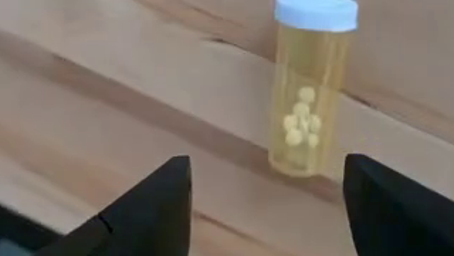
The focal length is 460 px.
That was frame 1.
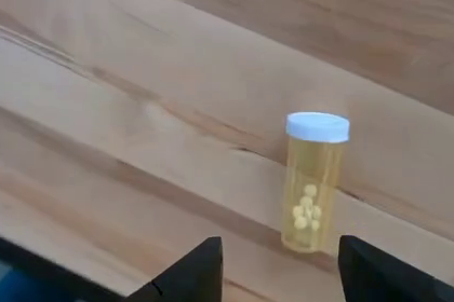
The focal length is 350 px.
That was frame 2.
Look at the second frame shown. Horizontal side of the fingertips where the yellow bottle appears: right
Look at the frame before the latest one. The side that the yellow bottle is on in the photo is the right.
